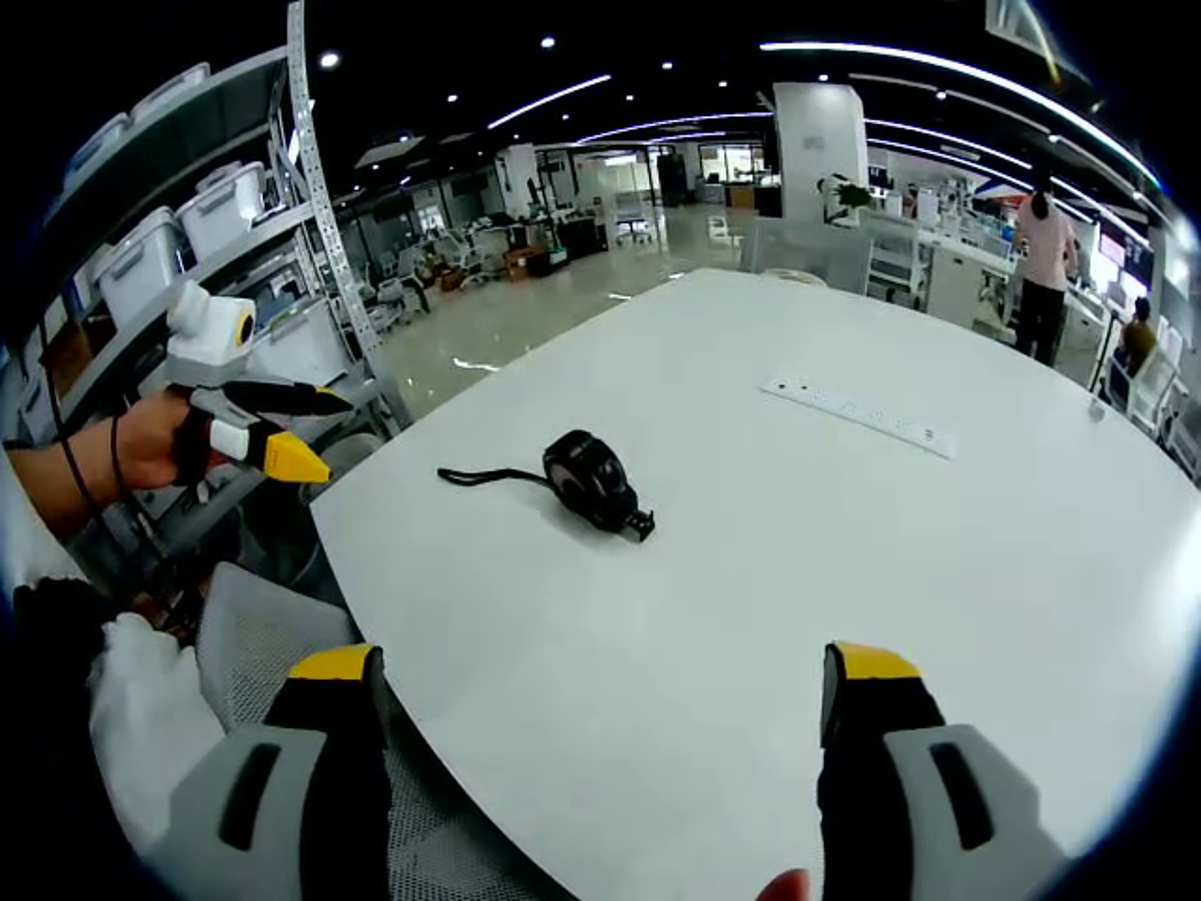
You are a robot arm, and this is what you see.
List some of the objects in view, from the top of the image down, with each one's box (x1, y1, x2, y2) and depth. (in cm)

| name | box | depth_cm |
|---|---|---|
| green potted plant | [837, 182, 871, 210] | 232.8 |
| white office chair | [614, 191, 651, 246] | 506.2 |
| white office chair | [861, 210, 923, 306] | 199.9 |
| gray mesh chair | [739, 218, 873, 295] | 89.6 |
| white office chair | [377, 246, 430, 332] | 398.3 |
| white plastic storage bin | [248, 302, 353, 385] | 89.0 |
| white power strip | [760, 374, 955, 460] | 53.0 |
| black tape measure | [437, 430, 655, 542] | 35.3 |

